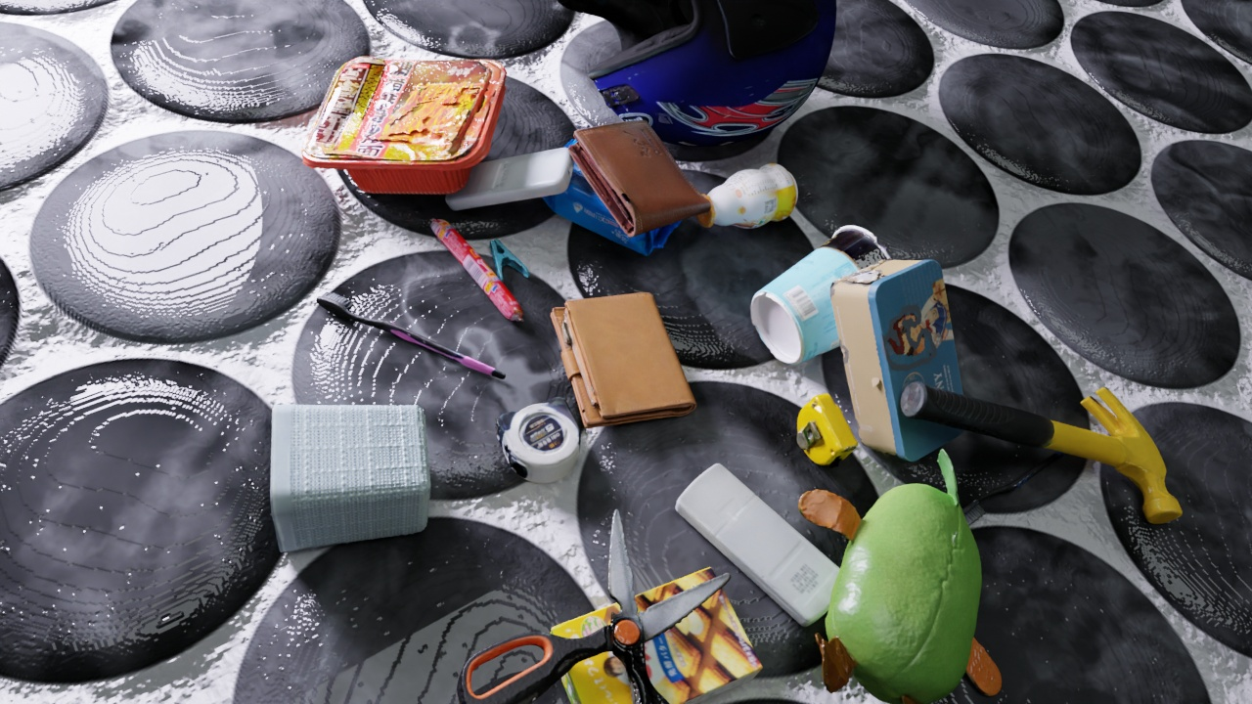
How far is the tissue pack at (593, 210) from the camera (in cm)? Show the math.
Endpoints: (565, 189), (664, 245)
Physical span ≈ 11.9 cm
Span in pixels = √((664 - 565)² + (245 - 189)²) = 114 px
Focal length ≈ 900 px
Distance = focal length · physical span / span in pixels = 900 · 11.9 / 114 = 93.9 cm
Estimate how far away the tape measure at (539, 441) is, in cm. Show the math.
Endpoints: (539, 402), (539, 483)
Physical span ≈ 6.8 cm
Span in pixels = 483 - 402 = 81 px
Distance = focal length · physical span / span in pixels = 900 · 6.8 / 81 = 75.6 cm
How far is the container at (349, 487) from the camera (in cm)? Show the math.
Endpoints: (270, 478), (430, 479)
Physical span ≈ 12.3 cm
Span in pixels = √((430 - 270)² + (479 - 478)²) = 160 px
Distance = focal length · physical span / span in pixels = 900 · 12.3 / 160 = 69.2 cm
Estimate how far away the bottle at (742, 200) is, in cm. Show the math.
Endpoints: (699, 216), (797, 193)
Physical span ≈ 10.7 cm
Span in pixels = √((797 - 699)² + (216 - 193)²) = 101 px
Distance = focal length · physical span / span in pixels = 900 · 10.7 / 101 = 95.3 cm
